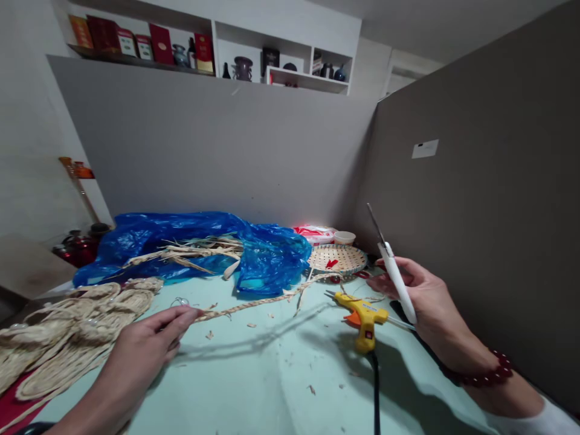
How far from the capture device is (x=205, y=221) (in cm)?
53.3

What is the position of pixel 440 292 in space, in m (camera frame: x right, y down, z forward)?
(0.182, 0.120, 0.215)

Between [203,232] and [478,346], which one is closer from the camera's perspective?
[478,346]

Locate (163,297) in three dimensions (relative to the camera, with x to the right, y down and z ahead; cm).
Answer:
(-25.5, 21.5, 39.8)

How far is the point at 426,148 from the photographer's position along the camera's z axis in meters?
0.381

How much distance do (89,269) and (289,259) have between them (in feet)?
1.441

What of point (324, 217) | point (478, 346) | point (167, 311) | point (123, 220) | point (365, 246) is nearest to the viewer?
point (478, 346)

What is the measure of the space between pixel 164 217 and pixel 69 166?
1.601 m

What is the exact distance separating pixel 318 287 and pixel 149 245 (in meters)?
0.453

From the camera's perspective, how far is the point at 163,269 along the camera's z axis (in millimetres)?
464

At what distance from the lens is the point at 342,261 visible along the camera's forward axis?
21.18 inches

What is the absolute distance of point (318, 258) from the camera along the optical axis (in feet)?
1.823

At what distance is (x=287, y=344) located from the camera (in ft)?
0.960

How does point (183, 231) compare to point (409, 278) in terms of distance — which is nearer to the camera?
point (409, 278)

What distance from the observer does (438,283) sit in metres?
0.225

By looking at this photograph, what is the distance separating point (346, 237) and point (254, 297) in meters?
0.345

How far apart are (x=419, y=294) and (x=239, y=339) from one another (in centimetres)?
28.4

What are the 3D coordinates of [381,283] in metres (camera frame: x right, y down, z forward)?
(0.121, 0.116, 0.240)

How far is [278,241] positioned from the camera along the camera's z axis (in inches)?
22.46

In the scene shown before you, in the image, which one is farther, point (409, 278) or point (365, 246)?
point (365, 246)

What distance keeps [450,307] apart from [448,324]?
27 millimetres

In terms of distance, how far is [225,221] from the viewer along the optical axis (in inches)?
21.08

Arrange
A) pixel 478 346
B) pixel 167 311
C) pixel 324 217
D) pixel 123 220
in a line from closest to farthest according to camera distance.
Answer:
1. pixel 478 346
2. pixel 167 311
3. pixel 123 220
4. pixel 324 217
